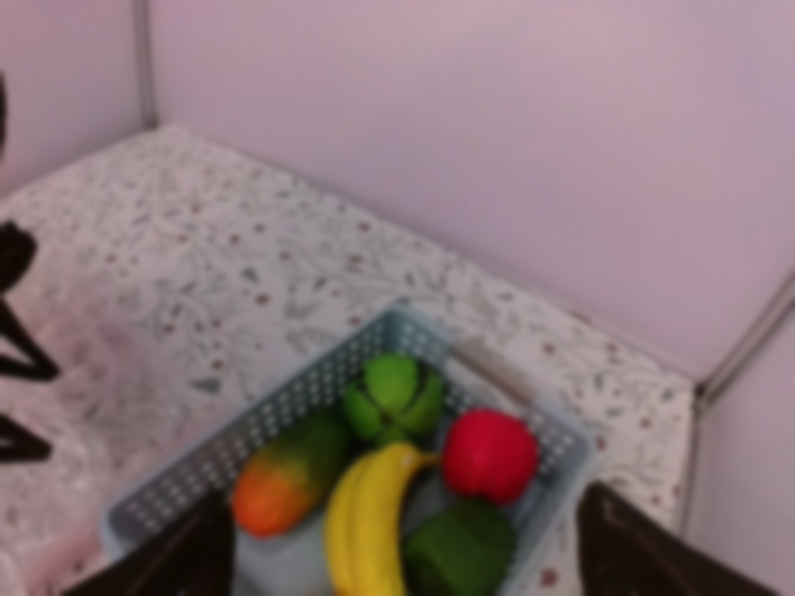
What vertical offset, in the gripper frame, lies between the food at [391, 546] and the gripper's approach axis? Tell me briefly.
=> 15.1 cm down.
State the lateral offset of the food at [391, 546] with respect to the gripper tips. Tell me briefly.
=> 0.6 cm to the left, approximately.
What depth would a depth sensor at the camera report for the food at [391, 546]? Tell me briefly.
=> It's about 22.9 cm away.
